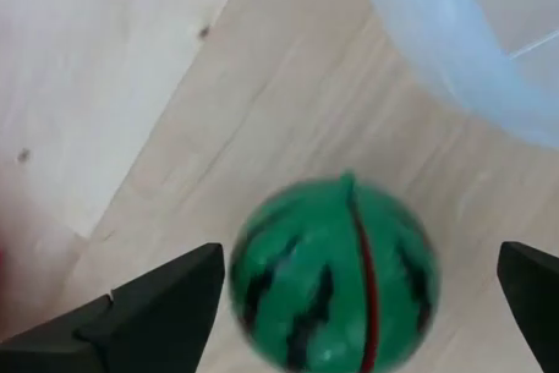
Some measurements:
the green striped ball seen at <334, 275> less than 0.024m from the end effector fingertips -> yes
